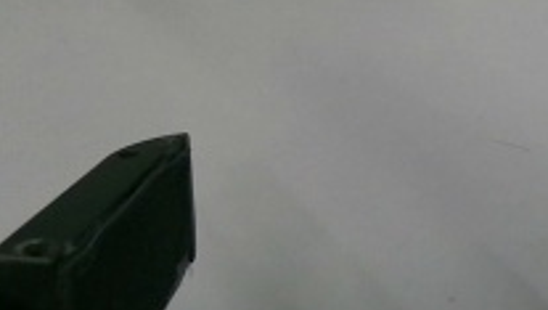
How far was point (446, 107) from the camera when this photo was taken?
152 millimetres

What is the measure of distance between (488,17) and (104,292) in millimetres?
143

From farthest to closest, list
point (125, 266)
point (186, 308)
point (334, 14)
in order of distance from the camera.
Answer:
point (334, 14) > point (186, 308) > point (125, 266)

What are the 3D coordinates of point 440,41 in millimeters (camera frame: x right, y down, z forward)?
(50, -34, 166)

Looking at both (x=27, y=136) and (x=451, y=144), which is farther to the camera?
(x=27, y=136)

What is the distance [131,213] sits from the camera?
7.4 centimetres

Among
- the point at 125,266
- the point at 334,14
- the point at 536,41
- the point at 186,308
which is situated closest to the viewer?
the point at 125,266

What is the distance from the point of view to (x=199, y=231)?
0.479 ft

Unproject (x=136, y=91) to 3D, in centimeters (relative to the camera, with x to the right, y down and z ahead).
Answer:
(-4.0, -1.9, 17.9)

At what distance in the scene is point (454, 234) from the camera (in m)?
0.131

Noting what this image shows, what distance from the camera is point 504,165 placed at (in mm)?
139

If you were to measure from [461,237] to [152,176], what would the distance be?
8.0 cm

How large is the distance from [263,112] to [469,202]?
0.063m

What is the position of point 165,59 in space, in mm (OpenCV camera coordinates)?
(-33, -30, 185)

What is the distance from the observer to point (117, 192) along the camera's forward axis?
0.075 m

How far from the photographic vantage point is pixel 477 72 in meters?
0.157

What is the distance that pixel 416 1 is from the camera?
178 mm

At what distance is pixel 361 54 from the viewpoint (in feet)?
0.556

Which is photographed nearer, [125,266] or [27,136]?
[125,266]

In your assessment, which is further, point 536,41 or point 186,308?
point 536,41

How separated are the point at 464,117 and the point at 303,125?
0.044m

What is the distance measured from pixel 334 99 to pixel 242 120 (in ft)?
0.087

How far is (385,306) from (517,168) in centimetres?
4.8
